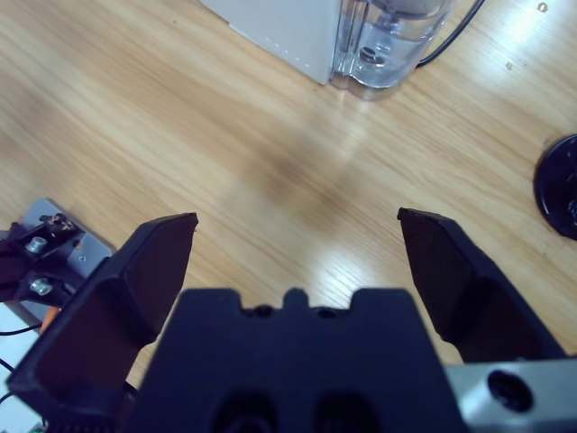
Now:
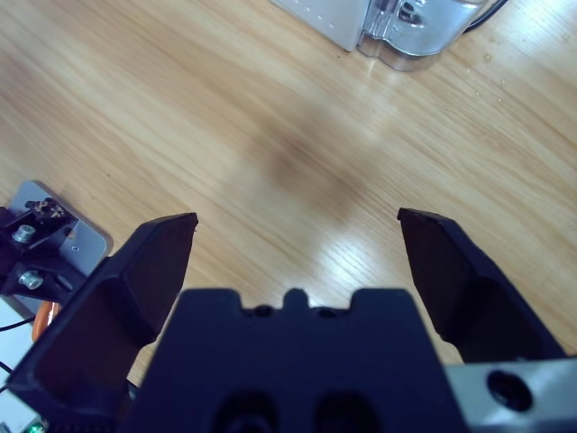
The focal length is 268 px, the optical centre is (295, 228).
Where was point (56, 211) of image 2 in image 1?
[66, 224]
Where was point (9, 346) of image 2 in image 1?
[13, 351]
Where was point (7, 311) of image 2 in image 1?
[10, 318]
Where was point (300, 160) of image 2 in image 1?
[285, 176]
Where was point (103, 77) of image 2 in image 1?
[112, 108]
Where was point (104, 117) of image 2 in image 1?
[112, 143]
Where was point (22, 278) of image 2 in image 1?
[33, 285]
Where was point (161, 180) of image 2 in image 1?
[163, 196]
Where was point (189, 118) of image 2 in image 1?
[188, 142]
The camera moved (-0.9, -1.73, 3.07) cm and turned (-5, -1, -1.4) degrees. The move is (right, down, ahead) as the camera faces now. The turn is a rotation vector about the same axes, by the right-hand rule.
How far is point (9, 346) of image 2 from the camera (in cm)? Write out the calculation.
In image 1: (13, 351)
Lens distortion: too large to triangulate
Depth ≈ 27.4 cm
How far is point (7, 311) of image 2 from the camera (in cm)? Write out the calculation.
In image 1: (10, 318)
Lens distortion: too large to triangulate
Depth ≈ 27.3 cm
